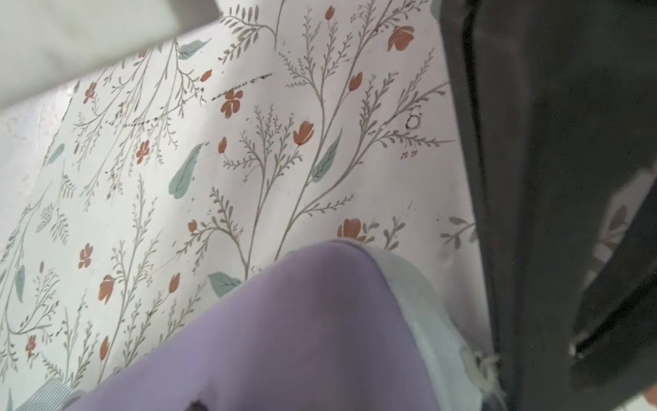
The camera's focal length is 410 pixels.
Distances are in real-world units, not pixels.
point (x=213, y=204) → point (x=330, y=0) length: 108 mm
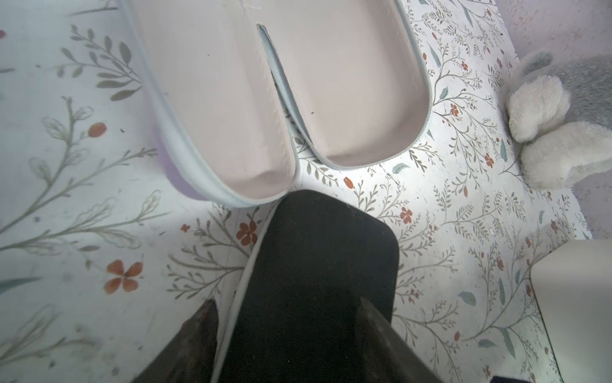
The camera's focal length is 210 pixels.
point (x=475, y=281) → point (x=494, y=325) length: 37 mm
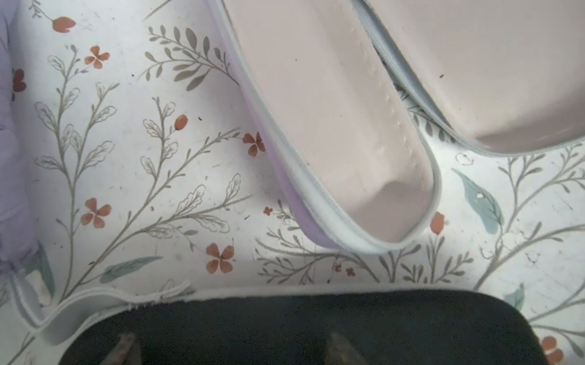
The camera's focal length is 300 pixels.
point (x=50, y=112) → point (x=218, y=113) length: 82 mm
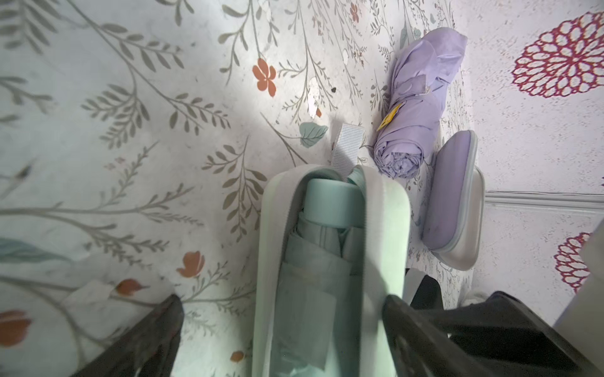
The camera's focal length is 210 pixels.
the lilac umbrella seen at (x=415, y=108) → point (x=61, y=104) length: 233 mm
